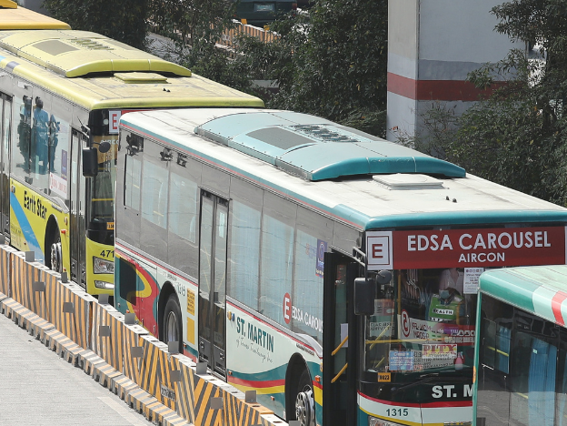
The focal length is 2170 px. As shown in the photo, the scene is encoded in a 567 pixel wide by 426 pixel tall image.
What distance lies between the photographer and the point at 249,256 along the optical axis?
79.8ft

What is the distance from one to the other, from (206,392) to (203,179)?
2.76 m

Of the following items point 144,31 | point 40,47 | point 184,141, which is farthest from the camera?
point 144,31

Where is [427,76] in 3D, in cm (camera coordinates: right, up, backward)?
(218, 206, -3296)

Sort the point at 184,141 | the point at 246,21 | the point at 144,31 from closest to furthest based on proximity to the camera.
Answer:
the point at 184,141 → the point at 144,31 → the point at 246,21

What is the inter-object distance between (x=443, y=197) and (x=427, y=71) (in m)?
10.8

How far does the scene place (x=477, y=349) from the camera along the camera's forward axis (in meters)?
19.7

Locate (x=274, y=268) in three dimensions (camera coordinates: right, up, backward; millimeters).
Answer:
(-94, -597, -23607)

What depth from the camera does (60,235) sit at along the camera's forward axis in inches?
1231

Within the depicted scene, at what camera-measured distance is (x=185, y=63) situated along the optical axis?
42.3 m

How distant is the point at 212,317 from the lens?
25.6m

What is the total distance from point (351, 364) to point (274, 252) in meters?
2.24

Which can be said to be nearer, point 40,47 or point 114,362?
point 114,362

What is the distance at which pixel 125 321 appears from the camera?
27226mm

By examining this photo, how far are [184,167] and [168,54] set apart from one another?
69.6 feet

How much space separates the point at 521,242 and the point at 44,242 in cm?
1192

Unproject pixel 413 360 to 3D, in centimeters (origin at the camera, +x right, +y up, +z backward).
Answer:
(129, -146, -2157)

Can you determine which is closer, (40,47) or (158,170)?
(158,170)

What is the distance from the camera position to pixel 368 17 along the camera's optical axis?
34.9 metres

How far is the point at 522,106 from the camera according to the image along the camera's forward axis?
28437mm

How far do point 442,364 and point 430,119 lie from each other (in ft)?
38.1

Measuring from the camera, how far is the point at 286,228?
916 inches

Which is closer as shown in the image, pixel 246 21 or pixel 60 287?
pixel 60 287
